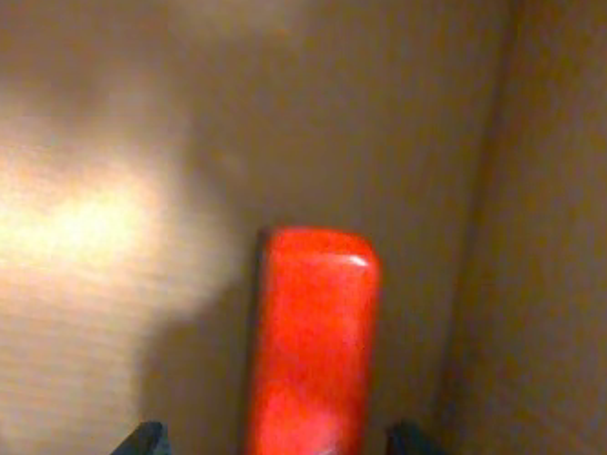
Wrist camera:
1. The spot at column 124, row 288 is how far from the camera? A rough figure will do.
Roughly 0.14 meters.
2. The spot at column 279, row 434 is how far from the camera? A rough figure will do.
Roughly 0.10 meters.
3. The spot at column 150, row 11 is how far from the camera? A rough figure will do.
Roughly 0.13 meters.
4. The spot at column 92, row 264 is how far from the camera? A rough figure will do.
Roughly 0.14 meters.
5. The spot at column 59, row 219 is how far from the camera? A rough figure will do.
Roughly 0.13 meters.
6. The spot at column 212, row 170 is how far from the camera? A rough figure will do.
Roughly 0.14 meters.
